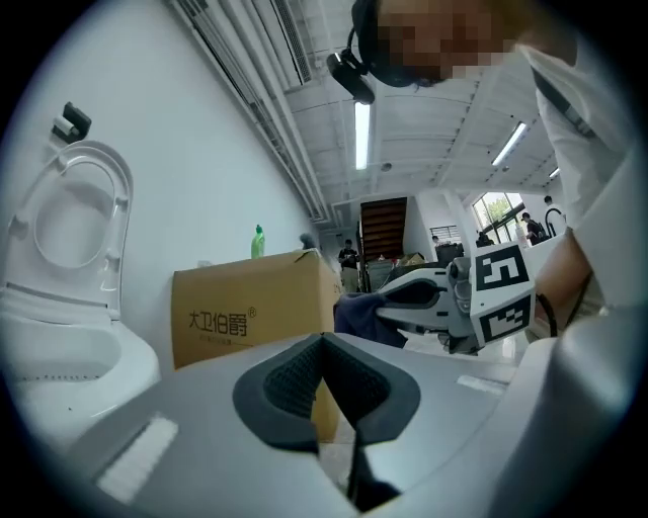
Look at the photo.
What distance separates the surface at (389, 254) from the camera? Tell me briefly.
Its depth is about 486 centimetres.

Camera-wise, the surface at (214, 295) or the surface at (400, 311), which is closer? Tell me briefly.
The surface at (400, 311) is closest.

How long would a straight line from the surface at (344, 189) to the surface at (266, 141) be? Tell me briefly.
Close to 218 centimetres.

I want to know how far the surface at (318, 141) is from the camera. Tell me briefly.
213 centimetres.

